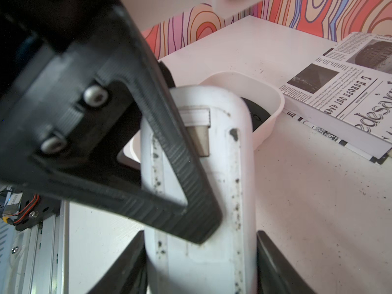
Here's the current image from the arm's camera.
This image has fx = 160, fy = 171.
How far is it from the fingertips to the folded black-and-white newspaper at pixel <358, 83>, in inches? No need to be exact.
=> 14 inches, roughly.
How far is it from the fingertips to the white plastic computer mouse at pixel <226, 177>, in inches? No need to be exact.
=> 2 inches, roughly.
